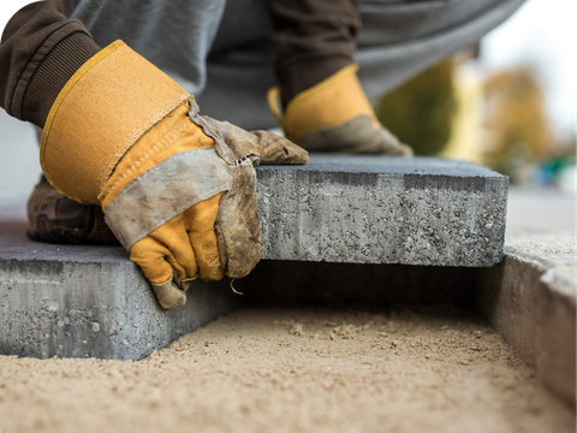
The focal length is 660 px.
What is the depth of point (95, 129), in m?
0.536
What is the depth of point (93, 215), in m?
0.616
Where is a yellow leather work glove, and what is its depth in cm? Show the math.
Pixel: (159, 171)
Endpoints: (70, 79), (253, 267)
Span in the image = √((253 - 70)² + (267 - 79)²) = 262 px
True span ≈ 21.5 cm
Distance from the camera = focal length · true span / span in the image = 660 · 21.5 / 262 = 54.2 cm
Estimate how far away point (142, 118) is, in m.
0.535
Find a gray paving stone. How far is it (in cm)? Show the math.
Pixel: (382, 212)
Endpoints: (260, 207), (503, 214)
Span in the image = √((503 - 260)² + (214 - 207)²) = 243 px
True span ≈ 22.0 cm
Distance from the camera = focal length · true span / span in the image = 660 · 22.0 / 243 = 59.8 cm
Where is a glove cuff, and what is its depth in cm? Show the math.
Pixel: (103, 119)
Endpoints: (53, 184), (148, 61)
Span in the image = √((148 - 53)² + (184 - 61)²) = 155 px
True span ≈ 12.7 cm
Distance from the camera = focal length · true span / span in the image = 660 · 12.7 / 155 = 54.1 cm
